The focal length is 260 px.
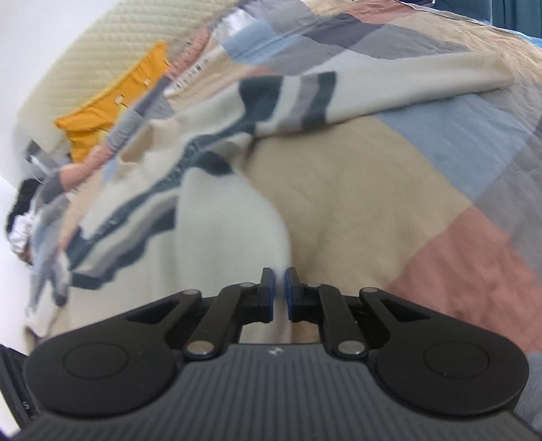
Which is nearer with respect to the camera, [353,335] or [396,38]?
[353,335]

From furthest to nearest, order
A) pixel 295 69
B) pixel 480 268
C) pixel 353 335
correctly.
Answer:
pixel 295 69 > pixel 480 268 > pixel 353 335

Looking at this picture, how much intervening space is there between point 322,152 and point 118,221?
0.37 m

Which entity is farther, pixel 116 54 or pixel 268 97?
pixel 116 54

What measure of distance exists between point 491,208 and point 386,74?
0.28 m

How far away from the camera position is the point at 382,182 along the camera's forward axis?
0.854 ft

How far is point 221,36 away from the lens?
0.74 meters

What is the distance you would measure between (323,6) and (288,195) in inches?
31.09

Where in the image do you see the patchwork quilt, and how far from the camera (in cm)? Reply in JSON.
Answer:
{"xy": [429, 212], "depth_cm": 22.0}

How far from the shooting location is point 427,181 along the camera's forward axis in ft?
0.78

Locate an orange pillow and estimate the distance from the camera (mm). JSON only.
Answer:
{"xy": [113, 111], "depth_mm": 894}

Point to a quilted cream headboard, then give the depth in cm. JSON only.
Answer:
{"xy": [99, 76], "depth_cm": 91.0}

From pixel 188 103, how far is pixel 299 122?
0.46 metres

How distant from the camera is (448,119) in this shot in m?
0.27

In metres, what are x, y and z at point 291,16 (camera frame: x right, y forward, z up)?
(0.064, 0.644, 0.662)

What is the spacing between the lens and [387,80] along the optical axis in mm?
331

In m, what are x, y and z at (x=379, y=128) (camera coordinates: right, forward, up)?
(0.141, 0.301, 0.120)

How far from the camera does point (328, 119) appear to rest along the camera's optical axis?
0.33m

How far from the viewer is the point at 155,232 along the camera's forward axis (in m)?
0.34

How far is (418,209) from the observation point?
0.743ft

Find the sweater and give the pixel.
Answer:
(217, 205)
